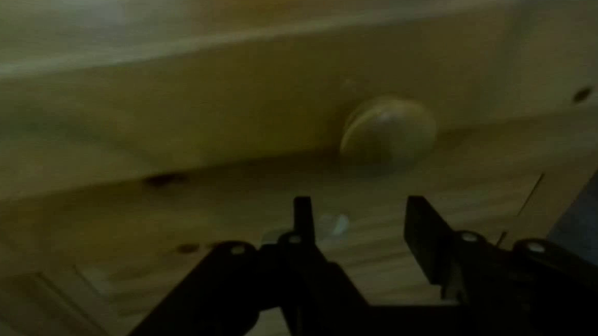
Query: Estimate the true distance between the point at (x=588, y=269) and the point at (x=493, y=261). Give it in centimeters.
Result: Roughly 2.6 centimeters
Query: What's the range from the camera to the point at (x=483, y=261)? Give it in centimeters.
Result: Roughly 11.0 centimeters
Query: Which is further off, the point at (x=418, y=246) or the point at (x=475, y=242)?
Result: The point at (x=418, y=246)
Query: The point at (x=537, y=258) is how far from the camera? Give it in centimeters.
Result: Roughly 11.5 centimeters
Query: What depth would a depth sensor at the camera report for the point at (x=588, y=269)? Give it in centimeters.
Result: Roughly 10.9 centimeters
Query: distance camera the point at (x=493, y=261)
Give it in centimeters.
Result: Roughly 11.2 centimeters
